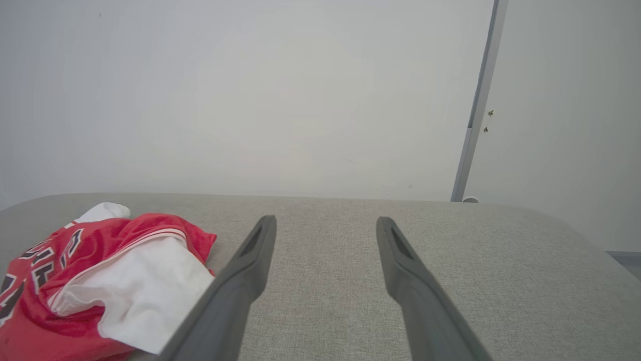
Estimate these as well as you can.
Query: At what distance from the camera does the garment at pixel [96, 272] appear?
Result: Around 214 mm
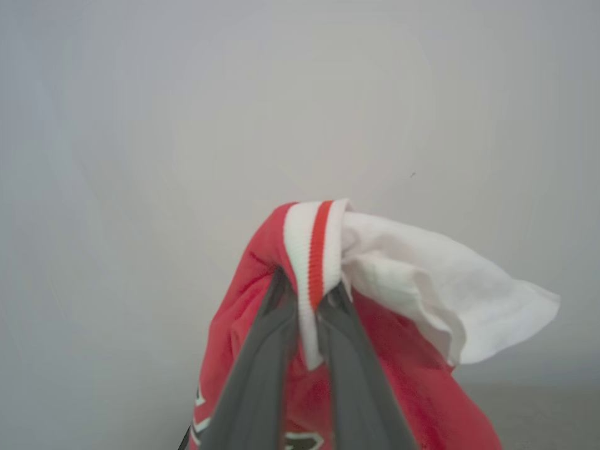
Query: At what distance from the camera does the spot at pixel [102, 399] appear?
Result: Around 596 mm
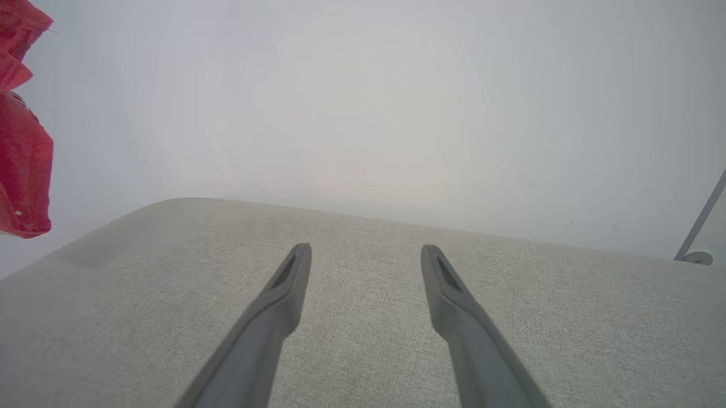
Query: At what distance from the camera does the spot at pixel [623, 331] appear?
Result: Around 218 mm
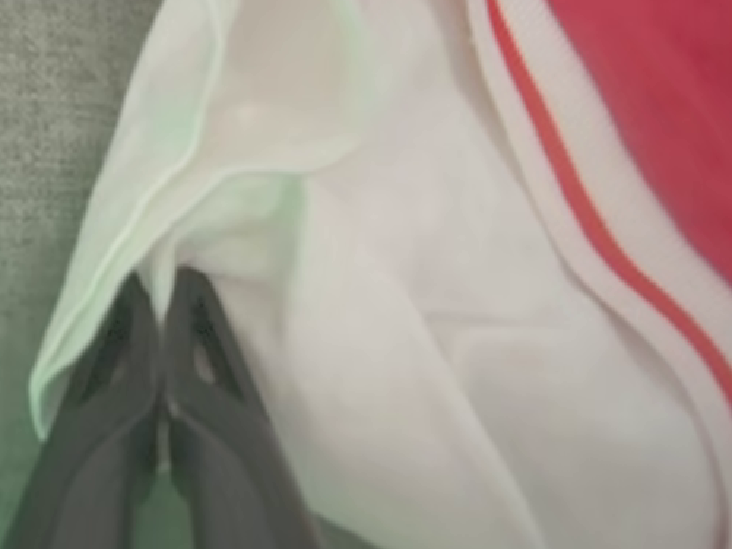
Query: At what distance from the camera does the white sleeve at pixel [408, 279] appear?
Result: Around 109 mm
